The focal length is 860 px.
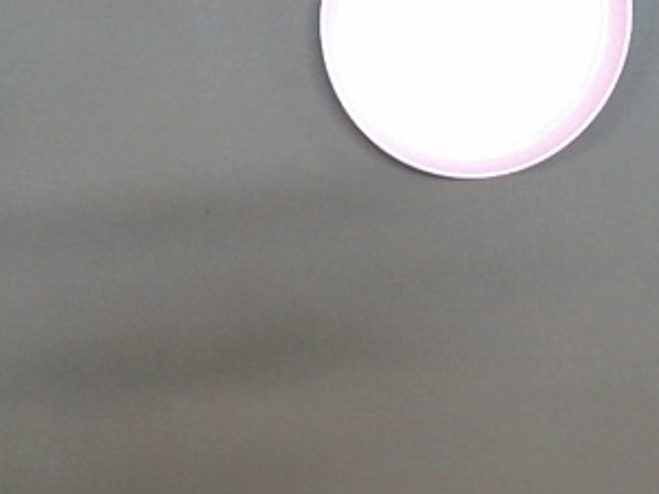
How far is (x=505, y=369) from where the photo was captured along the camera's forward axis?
0.61 metres

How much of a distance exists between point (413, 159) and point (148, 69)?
0.19 m

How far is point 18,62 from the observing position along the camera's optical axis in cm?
59.9

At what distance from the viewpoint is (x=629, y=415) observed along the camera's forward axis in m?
0.61

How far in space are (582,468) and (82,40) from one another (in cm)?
47.1

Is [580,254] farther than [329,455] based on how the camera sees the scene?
No

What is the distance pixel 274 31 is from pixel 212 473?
1.081 feet

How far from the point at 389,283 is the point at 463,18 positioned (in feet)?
0.61

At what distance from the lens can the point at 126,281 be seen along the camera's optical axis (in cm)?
62.5

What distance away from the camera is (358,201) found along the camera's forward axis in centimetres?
59.7

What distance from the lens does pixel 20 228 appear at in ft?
2.05

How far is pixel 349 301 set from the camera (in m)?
0.61

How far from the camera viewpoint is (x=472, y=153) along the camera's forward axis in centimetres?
57.1

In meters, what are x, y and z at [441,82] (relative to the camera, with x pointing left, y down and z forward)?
(-0.075, -0.108, 0.566)

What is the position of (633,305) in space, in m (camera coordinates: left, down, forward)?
(-0.215, 0.041, 0.594)

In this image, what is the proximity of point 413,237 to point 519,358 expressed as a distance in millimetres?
118

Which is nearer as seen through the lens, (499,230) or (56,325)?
(499,230)

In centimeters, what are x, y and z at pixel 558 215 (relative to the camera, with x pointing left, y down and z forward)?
(-15.9, -2.2, 58.6)

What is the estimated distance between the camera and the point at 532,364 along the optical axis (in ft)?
2.00

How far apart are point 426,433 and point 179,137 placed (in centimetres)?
27.9
